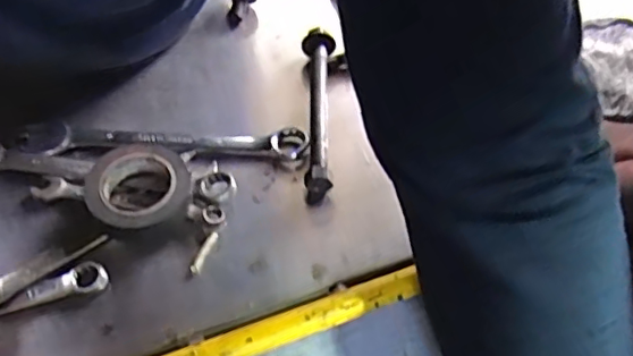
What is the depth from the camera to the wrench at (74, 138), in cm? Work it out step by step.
Edges: (15, 138), (308, 144)
True size across the line of sight ≈ 19.1 cm
Size in pixels = √((308 − 15)² + (144 − 138)²) = 293 px
Focal length ≈ 640 px
Distance = focal length × true size ÷ size in pixels = 640 × 19.1 ÷ 293 = 41.7 cm
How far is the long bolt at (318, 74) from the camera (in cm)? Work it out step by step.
Edges: (318, 28), (318, 203)
True size across the line of sight ≈ 12.0 cm
Size in pixels = 203 − 28 = 175 px
Distance = focal length × true size ÷ size in pixels = 640 × 12.0 ÷ 175 = 43.9 cm
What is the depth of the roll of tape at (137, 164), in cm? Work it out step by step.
Edges: (84, 186), (191, 186)
True size across the line of sight ≈ 6.3 cm
Size in pixels = 191 − 84 = 107 px
Distance = focal length × true size ÷ size in pixels = 640 × 6.3 ÷ 107 = 37.7 cm
